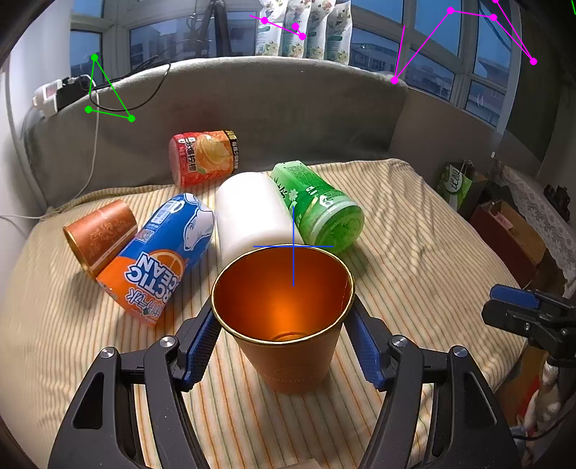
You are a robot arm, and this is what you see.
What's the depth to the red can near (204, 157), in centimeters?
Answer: approx. 27.9 cm
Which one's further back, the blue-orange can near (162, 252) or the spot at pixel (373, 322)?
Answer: the blue-orange can near (162, 252)
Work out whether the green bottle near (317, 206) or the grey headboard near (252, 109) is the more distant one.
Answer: the grey headboard
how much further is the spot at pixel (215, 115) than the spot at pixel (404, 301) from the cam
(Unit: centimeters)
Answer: approx. 12.4 cm
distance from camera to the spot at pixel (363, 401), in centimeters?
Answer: approx. 12.7 cm
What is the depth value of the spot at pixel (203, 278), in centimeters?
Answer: approx. 20.6 cm
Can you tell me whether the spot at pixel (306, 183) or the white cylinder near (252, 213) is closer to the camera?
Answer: the white cylinder near (252, 213)
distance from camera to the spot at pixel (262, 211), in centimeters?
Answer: approx. 17.5 cm
